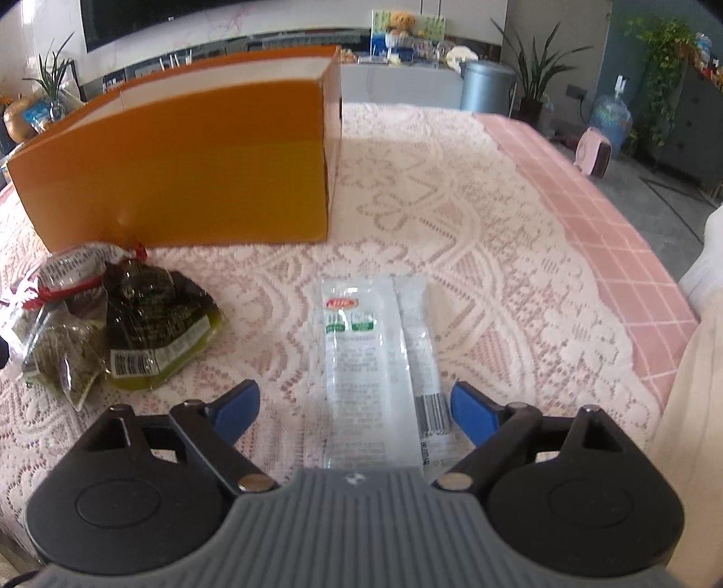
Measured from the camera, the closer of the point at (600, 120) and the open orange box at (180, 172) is the open orange box at (180, 172).
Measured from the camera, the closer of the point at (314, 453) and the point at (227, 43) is the point at (314, 453).
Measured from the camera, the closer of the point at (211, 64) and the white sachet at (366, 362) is the white sachet at (366, 362).
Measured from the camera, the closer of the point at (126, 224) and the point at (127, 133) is the point at (127, 133).
